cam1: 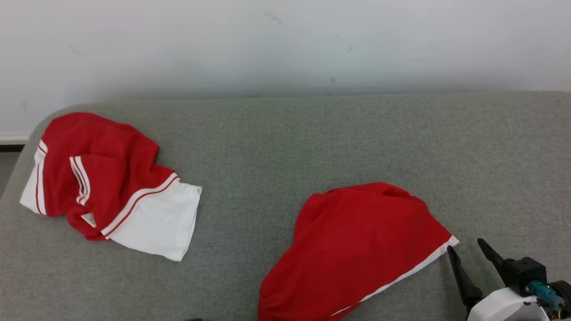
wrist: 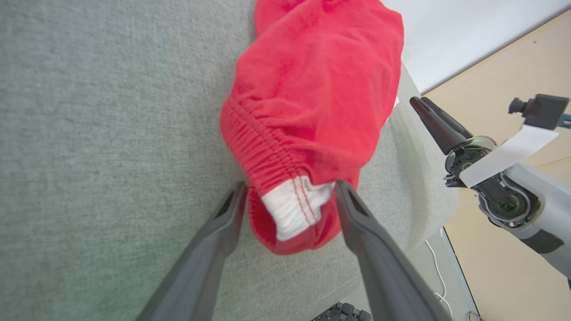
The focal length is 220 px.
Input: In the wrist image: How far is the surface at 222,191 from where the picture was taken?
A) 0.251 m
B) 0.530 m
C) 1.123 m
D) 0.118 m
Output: D)
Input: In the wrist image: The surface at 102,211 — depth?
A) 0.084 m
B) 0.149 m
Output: A)
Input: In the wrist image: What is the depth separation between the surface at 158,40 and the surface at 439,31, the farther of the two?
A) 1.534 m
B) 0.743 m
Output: B)
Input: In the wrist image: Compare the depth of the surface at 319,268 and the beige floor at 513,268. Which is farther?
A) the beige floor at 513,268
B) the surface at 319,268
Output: A)
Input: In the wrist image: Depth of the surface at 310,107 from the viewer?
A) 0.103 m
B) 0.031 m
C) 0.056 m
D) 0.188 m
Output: A)
